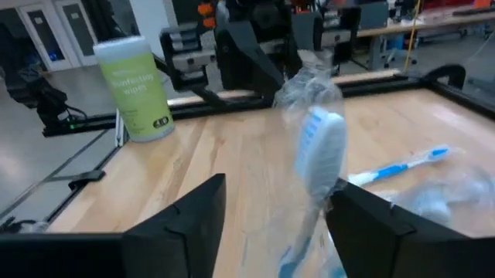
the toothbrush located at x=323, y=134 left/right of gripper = right
